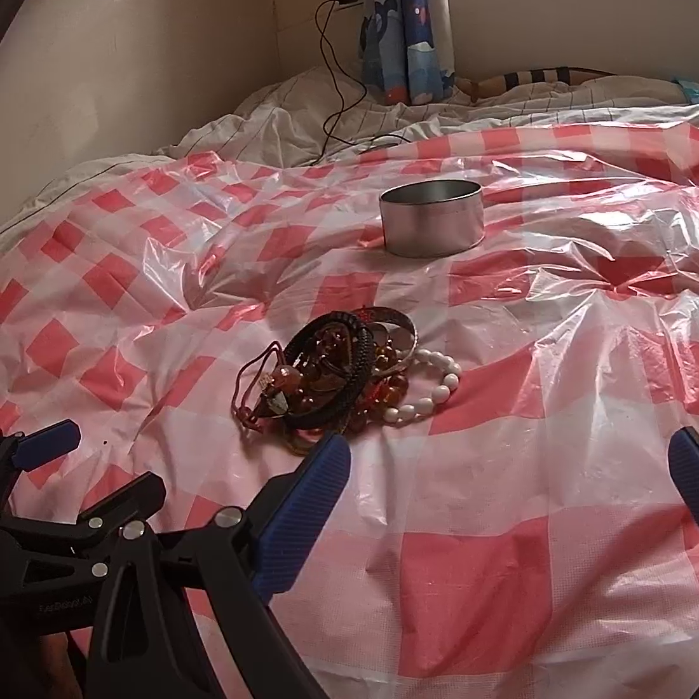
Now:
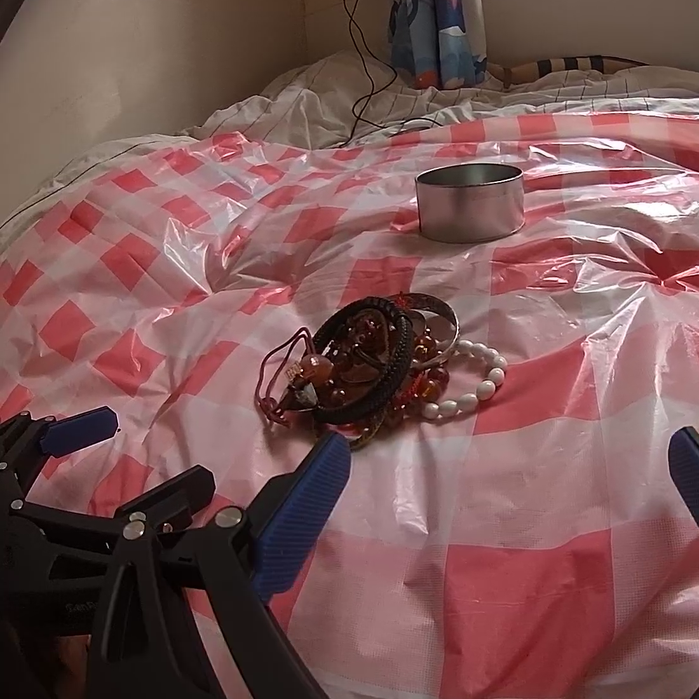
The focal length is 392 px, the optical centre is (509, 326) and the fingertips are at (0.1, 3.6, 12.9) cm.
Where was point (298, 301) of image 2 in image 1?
[270, 317]
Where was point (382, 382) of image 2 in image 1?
[345, 388]
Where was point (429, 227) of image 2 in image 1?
[393, 243]
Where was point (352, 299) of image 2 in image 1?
[320, 314]
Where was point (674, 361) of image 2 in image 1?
[617, 362]
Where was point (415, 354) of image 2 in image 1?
[376, 363]
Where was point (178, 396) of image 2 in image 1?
[161, 408]
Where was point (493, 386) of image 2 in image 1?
[447, 390]
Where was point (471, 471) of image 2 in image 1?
[426, 466]
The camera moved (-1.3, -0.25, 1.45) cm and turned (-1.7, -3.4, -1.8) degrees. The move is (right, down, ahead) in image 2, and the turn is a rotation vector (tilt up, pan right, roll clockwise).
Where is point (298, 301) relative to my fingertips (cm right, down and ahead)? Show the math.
Match in image 1: (270, 317)
Lens distortion: too large to triangulate
Depth: about 28.0 cm
Right of the camera: about -16.8 cm
Down from the camera: about -2.0 cm
From the fingertips = (right, down, depth) - fingertips = (-16.8, -2.0, 28.0) - (0.1, 3.6, 12.9) = (-16.9, -5.6, 15.1) cm
Would the fingertips close on that exact spot? no
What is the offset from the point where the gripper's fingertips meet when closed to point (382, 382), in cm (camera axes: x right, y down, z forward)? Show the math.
Match in image 1: (345, 388)
Lens distortion: too large to triangulate
Depth: about 17.0 cm
Right of the camera: about -5.8 cm
Down from the camera: about 2.5 cm
From the fingertips = (right, down, depth) - fingertips = (-5.8, 2.5, 17.0) - (0.1, 3.6, 12.9) = (-5.9, -1.1, 4.1) cm
Would the fingertips close on that exact spot? no
